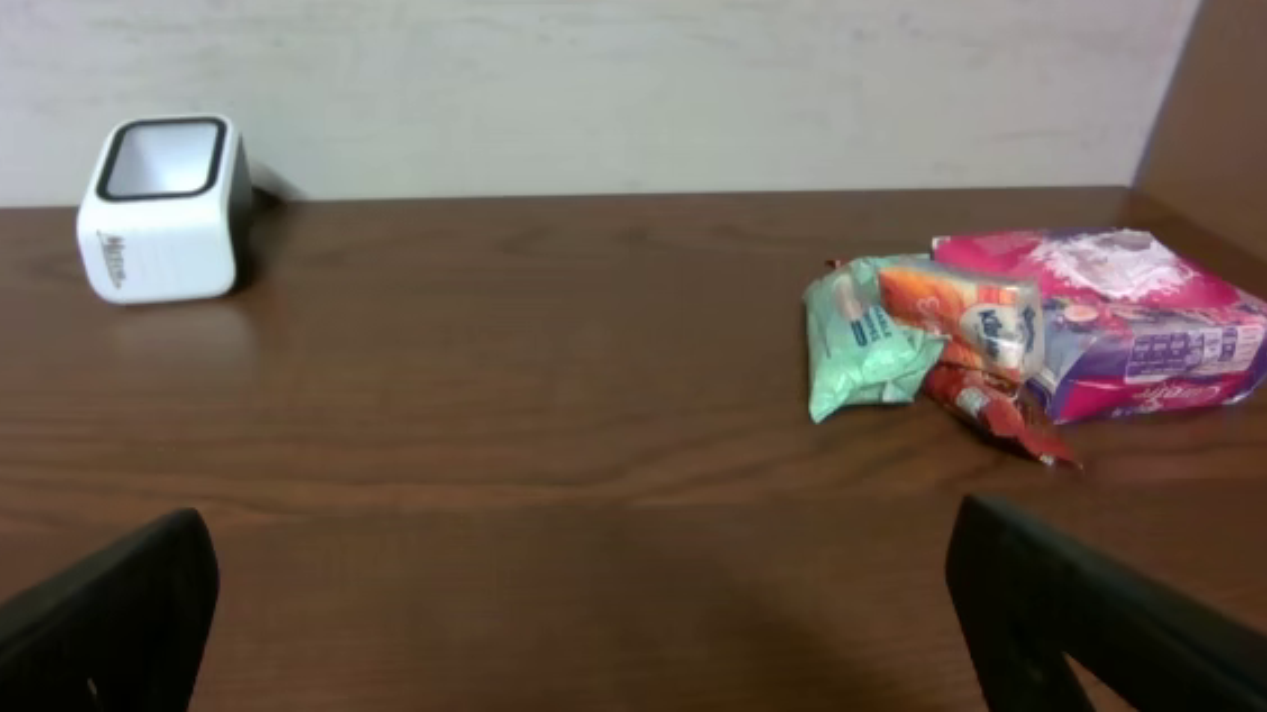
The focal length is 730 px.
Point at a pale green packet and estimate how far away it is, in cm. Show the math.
Position in the image: (872, 353)
Edges: (809, 341), (937, 336)
Apparent size = √((937 - 809)² + (341 - 336)²) = 128 px
True size ≈ 6.4 cm
Depth = focal length × true size / apparent size = 730 × 6.4 / 128 = 36.5 cm
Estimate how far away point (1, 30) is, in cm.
50.8
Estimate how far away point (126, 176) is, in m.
0.454
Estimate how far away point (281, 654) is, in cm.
26.1
